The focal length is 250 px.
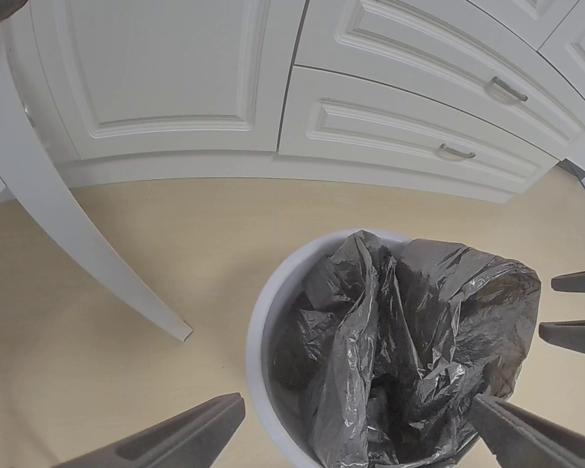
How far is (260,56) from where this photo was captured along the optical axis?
0.35 m

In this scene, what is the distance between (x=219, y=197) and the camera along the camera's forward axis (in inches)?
21.47

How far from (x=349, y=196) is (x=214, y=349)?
0.43m

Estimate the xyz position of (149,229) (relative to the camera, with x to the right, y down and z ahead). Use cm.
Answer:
(-28.3, -1.5, 48.6)

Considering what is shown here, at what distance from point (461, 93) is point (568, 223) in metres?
1.18

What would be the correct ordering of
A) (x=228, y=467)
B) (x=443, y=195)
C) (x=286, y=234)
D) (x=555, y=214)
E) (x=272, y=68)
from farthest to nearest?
(x=555, y=214) → (x=443, y=195) → (x=286, y=234) → (x=272, y=68) → (x=228, y=467)

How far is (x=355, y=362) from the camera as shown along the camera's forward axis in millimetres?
122

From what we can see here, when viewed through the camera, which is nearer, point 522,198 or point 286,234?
point 286,234

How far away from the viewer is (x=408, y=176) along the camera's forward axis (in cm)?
59.2

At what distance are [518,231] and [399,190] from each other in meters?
0.51

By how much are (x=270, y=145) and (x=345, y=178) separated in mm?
200

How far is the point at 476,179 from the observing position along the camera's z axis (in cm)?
59.6

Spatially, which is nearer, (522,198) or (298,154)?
(298,154)

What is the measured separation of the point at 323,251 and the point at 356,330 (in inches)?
3.76

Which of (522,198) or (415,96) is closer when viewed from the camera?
(415,96)

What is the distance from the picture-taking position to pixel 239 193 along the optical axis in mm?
557

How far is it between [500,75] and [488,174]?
32.4 cm

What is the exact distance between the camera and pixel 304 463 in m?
0.12

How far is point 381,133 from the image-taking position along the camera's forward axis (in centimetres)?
48.2

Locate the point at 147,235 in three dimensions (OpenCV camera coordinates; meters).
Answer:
(-0.284, -0.004, 0.479)

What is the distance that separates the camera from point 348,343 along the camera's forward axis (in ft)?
0.42

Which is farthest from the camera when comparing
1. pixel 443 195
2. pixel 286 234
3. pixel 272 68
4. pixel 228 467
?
pixel 443 195

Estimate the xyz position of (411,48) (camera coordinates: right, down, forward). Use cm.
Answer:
(16.6, -30.5, 32.8)
